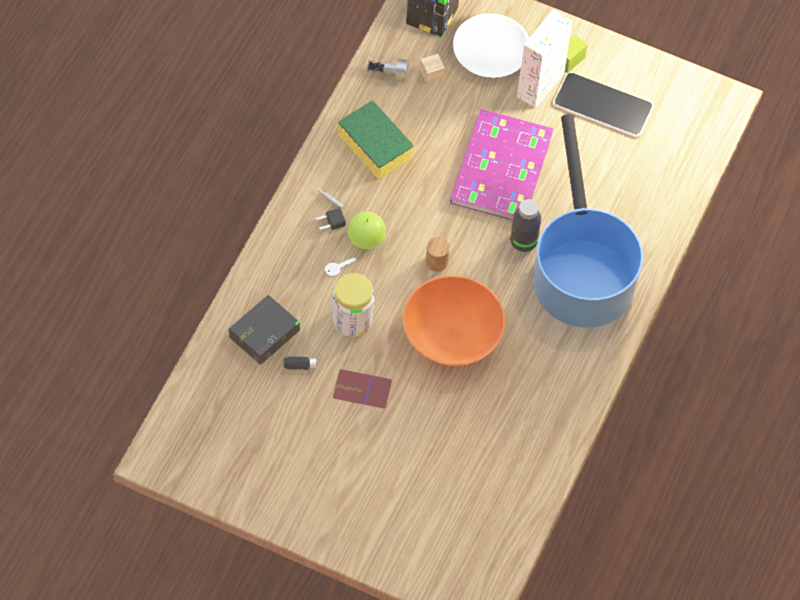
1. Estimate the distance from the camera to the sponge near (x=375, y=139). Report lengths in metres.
4.82
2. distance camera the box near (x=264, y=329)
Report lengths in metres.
4.65
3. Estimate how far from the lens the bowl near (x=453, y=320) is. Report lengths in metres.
4.70
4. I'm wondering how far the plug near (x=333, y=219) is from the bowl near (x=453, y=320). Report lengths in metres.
0.26
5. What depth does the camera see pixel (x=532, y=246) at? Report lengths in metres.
4.77
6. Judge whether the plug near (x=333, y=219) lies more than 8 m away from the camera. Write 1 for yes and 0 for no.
0
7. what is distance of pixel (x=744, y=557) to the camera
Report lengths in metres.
5.37
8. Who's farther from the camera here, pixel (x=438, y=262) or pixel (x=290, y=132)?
pixel (x=290, y=132)
